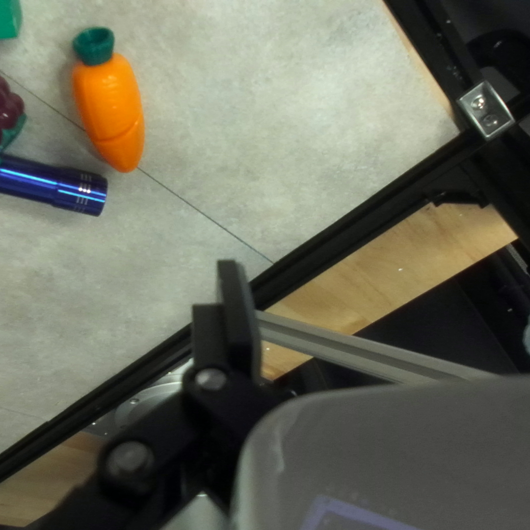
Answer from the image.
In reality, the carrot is 3.3cm wide.
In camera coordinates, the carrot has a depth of 26.6cm.
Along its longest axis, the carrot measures 7.8cm.
